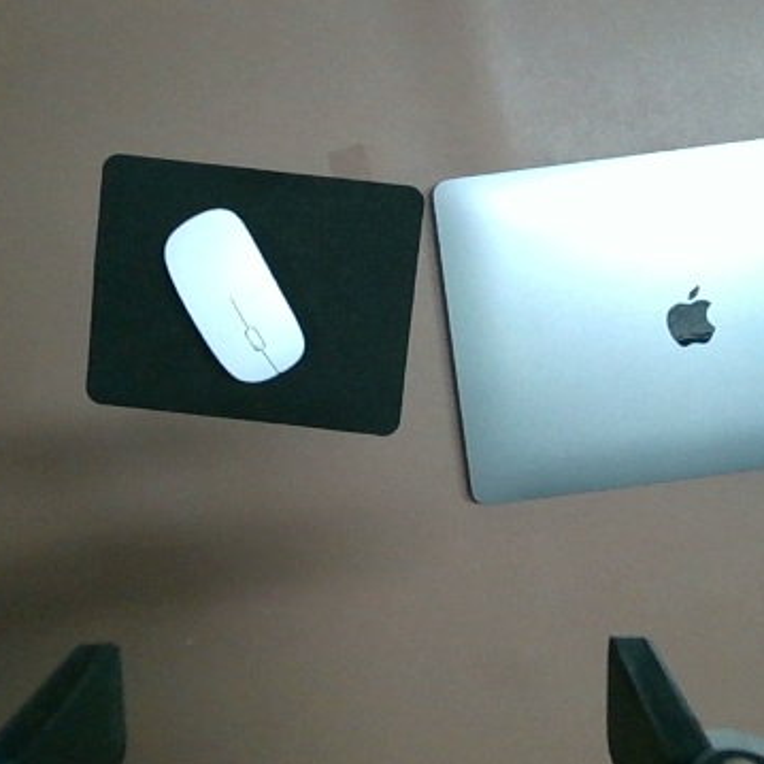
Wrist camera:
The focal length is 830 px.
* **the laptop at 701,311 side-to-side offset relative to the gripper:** right: 18.8 centimetres
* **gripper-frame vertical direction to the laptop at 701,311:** up
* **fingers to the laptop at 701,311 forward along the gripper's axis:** 36.7 centimetres
